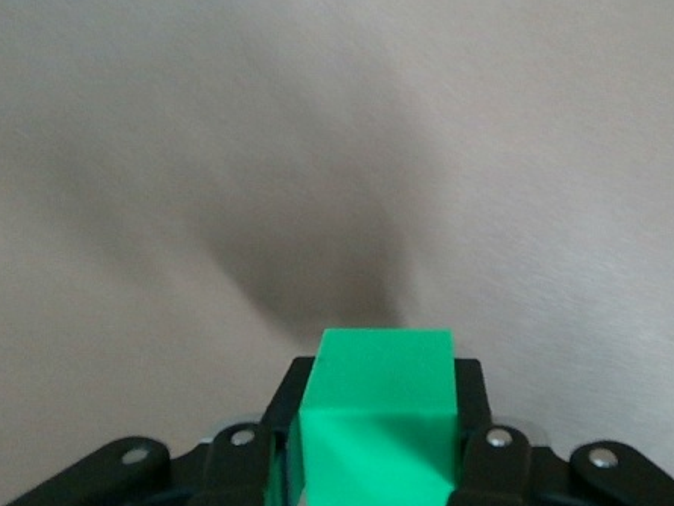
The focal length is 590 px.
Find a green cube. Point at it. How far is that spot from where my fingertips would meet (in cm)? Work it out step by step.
Where the fingertips would meet: at (385, 417), depth ≈ 16.4 cm
Green cube: at (382, 429), depth ≈ 12.8 cm
Ahead = object depth − fingertip depth = 12.8 − 16.4 = -3.6 cm
Right of the fingertips ≈ 0.2 cm
Down from the fingertips ≈ -1.1 cm
Total distance = √(ahead² + right² + down²) = √((-3.6)² + 0.2² + (-1.1)²) = 3.8 cm
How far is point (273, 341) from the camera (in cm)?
20.0
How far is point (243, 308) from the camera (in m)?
0.20
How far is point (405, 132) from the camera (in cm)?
18.9
